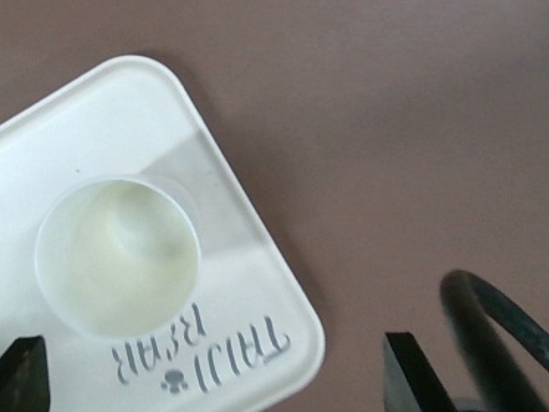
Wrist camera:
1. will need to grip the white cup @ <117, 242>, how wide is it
3.8 inches.
